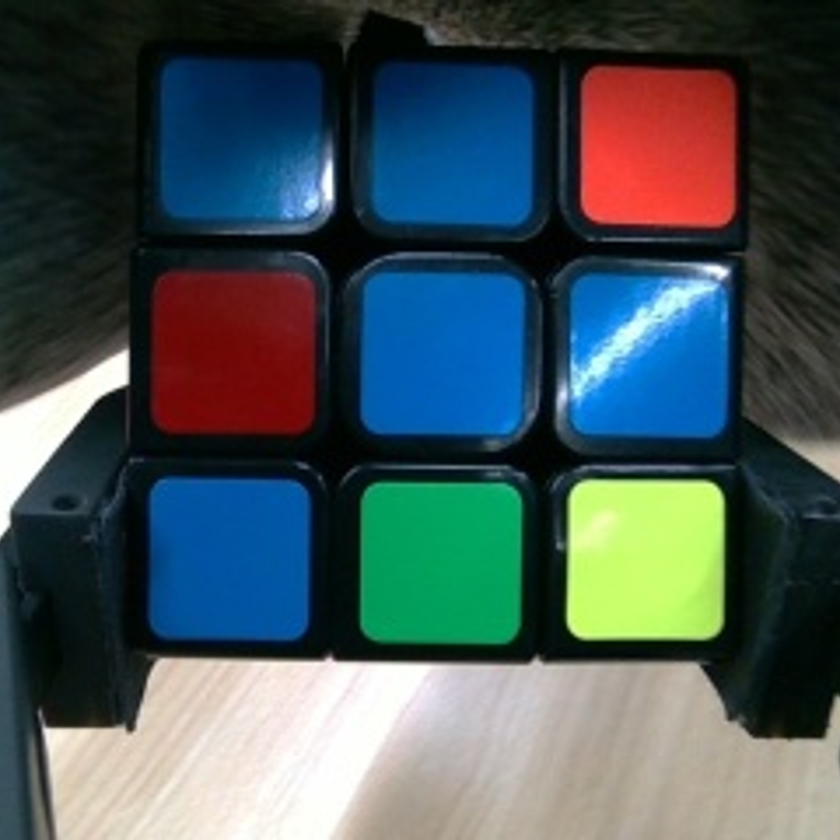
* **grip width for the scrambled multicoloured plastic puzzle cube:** 0.062 m
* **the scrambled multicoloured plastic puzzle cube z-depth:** 0.077 m
